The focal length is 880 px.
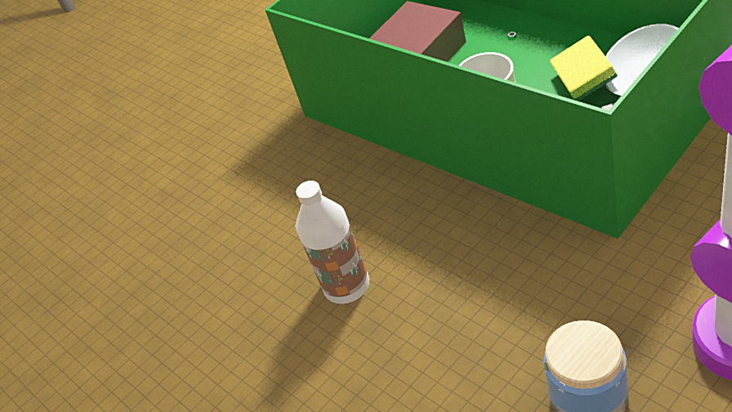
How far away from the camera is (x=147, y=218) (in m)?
1.44

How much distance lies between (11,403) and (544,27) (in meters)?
1.04

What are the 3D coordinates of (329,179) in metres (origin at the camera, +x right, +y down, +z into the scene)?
(-0.058, -0.042, 1.399)

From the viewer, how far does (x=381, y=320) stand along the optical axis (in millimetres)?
1178

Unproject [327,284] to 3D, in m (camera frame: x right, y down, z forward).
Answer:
(-0.052, 0.105, 1.190)

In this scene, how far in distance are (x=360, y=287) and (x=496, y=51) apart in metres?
0.55

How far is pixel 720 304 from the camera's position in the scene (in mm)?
962

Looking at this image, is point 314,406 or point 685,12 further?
point 685,12

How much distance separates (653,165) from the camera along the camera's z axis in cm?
118.5

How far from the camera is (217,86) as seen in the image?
1.66 metres

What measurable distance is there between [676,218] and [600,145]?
0.621 ft

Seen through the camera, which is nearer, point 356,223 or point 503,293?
point 503,293

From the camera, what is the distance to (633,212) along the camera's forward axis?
3.894 ft

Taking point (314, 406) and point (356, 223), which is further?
point (356, 223)

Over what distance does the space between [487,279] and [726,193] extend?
0.40 meters

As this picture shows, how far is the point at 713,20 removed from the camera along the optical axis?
1.17 metres

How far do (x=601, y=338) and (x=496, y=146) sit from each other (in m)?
0.35

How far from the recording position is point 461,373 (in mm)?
1090

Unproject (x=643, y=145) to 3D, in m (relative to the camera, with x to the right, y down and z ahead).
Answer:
(0.357, -0.077, 1.134)

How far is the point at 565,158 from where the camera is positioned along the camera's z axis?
1135mm

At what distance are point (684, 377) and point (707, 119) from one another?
44.2cm
